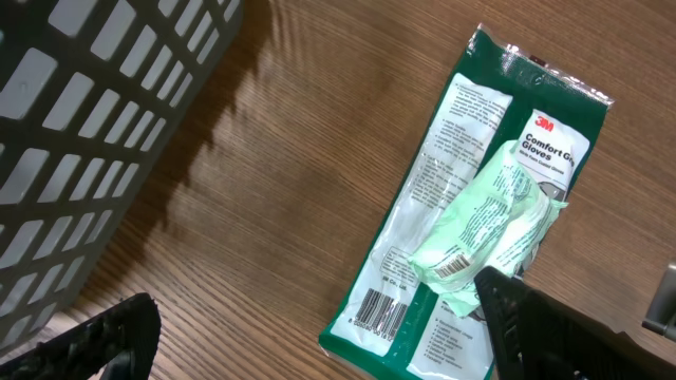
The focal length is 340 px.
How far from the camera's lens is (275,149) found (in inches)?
11.41

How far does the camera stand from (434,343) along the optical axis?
0.891ft

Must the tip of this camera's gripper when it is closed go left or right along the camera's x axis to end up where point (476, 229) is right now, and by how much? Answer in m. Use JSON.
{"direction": "right", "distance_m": 0.099}

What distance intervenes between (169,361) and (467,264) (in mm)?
249

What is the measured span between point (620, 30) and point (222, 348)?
448mm

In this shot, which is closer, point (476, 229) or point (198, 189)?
point (476, 229)

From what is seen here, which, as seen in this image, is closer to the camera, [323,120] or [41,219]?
[41,219]

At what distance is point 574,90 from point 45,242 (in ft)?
1.340

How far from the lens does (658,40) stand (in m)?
0.309

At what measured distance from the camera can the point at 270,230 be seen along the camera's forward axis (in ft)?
0.939

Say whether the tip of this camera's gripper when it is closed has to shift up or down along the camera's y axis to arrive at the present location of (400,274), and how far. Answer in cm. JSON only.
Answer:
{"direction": "down", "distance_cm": 3.4}

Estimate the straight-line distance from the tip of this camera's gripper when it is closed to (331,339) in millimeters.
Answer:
191

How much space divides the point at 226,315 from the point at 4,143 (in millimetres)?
193

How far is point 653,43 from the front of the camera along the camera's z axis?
30.9cm

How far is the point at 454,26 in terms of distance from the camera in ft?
0.993

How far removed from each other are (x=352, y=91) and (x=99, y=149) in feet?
0.622

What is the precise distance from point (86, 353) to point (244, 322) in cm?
23.0

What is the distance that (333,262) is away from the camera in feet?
0.941

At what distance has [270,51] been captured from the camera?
11.58 inches

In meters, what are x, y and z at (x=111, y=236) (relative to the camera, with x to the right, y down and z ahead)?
(-0.188, 0.038, 0.280)

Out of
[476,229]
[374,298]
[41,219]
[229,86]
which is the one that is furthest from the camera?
[229,86]

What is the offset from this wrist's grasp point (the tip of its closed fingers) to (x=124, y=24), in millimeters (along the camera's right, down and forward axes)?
(-101, -113, 66)

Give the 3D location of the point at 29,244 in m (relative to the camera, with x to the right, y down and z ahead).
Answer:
(-0.171, 0.029, 0.187)

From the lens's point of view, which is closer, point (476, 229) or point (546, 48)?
point (476, 229)

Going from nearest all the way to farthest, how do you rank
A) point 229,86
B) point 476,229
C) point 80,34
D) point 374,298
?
point 80,34 → point 476,229 → point 374,298 → point 229,86

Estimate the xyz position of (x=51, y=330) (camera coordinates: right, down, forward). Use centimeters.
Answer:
(-23.5, 11.4, 27.6)

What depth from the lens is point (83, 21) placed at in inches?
5.49
